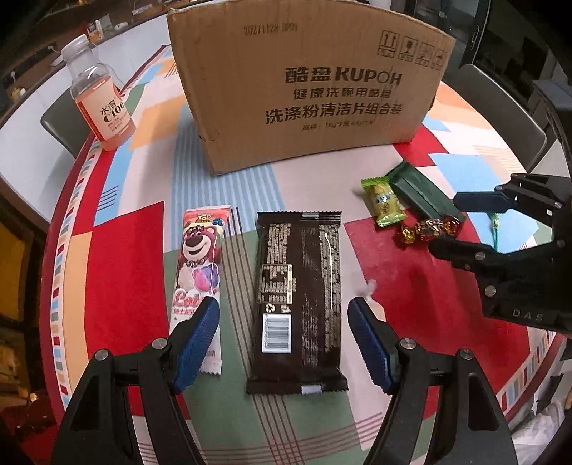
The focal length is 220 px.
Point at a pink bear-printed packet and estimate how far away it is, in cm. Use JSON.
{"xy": [197, 278], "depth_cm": 14.2}
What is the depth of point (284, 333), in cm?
12.3
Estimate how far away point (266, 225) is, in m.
0.158
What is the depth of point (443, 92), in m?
0.326
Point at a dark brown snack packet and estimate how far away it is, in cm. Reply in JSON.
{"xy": [296, 341], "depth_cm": 12.1}
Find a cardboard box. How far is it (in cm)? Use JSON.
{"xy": [281, 79], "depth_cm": 11.9}
